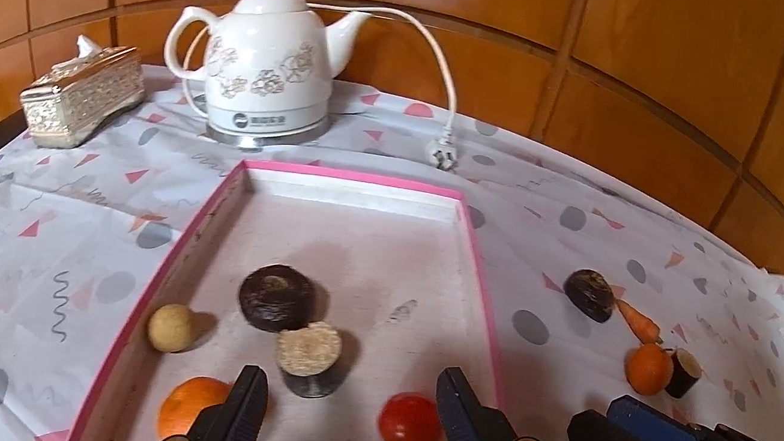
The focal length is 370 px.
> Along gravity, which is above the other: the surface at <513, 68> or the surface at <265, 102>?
The surface at <513, 68>.
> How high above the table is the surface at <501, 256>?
0.0 centimetres.
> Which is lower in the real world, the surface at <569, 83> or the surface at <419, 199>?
The surface at <419, 199>.
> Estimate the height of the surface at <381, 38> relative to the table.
10.6 centimetres.
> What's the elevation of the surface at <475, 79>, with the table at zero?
7.8 centimetres.
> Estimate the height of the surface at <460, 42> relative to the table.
12.5 centimetres.
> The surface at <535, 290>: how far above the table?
0.0 centimetres.
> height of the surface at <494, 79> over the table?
8.6 centimetres.
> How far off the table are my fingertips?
6.2 centimetres.
